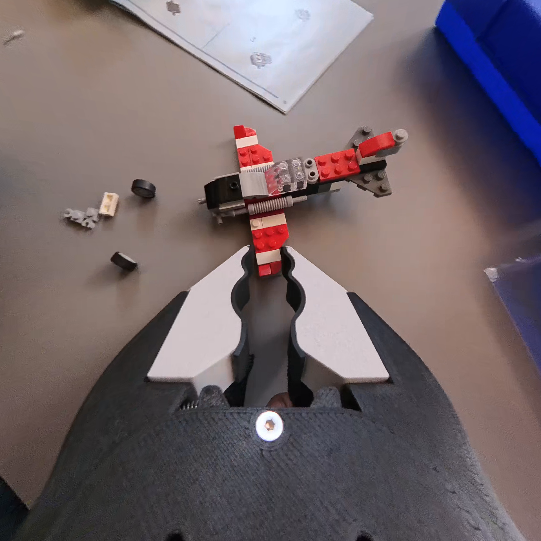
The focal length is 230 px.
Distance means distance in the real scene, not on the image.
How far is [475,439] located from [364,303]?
0.402 ft

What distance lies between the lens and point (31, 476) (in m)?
0.129

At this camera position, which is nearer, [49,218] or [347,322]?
[347,322]

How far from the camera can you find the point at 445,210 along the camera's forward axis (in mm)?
160

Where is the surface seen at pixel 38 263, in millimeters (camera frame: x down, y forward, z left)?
(-5, 155, 159)

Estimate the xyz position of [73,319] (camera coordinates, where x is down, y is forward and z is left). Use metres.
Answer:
(0.032, 0.147, 0.128)

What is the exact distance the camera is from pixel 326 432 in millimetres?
50

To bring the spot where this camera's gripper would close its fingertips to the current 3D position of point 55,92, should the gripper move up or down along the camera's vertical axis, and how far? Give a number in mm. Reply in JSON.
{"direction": "up", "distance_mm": 130}

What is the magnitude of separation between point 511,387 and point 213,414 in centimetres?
18.2

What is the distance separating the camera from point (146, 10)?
0.197 metres

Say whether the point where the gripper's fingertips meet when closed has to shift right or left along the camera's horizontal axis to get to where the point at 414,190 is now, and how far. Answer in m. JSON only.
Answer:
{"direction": "right", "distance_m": 0.105}

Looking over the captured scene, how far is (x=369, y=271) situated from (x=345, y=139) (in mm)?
103

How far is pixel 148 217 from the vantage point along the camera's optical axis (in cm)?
16.2

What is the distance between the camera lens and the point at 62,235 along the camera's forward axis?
0.159 m

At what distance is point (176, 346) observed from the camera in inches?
2.84

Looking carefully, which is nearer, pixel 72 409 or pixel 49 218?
pixel 72 409

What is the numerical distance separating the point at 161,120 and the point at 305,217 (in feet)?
0.453

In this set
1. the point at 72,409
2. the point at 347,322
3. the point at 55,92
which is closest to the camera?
the point at 347,322

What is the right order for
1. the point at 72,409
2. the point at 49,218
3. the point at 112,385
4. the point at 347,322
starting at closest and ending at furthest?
1. the point at 112,385
2. the point at 347,322
3. the point at 72,409
4. the point at 49,218

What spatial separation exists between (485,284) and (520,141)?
4.66 inches

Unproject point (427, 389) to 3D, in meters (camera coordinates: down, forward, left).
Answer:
(0.033, 0.063, -0.043)

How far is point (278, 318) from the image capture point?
0.147 metres

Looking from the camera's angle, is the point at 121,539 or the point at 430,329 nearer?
the point at 121,539

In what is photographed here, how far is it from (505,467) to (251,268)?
0.181m

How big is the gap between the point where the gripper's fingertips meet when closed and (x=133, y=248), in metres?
0.093

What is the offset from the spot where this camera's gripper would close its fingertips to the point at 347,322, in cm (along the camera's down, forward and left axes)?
(3.4, -7.0, -2.9)

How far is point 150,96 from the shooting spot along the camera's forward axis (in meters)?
0.183
